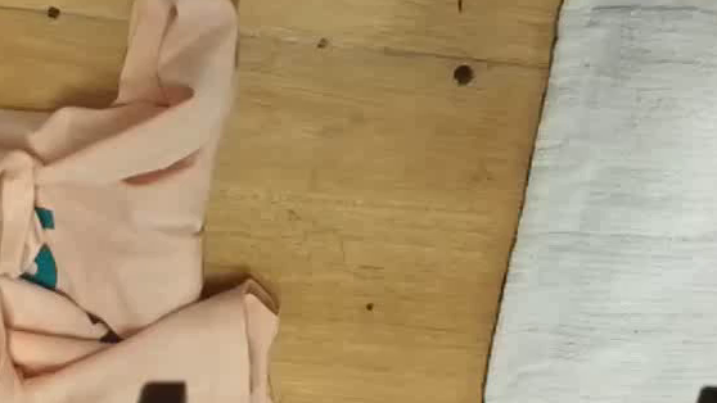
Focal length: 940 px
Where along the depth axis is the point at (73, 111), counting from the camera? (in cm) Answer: About 45.8 centimeters.
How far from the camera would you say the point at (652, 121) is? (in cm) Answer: About 48.3 centimeters.
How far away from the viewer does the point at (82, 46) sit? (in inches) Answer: The camera is 18.0 inches from the point at (82, 46).
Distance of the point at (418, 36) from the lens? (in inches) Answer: The point at (418, 36) sits about 18.1 inches away.
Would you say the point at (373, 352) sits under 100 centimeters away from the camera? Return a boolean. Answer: true
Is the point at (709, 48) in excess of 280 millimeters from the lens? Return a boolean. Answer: true
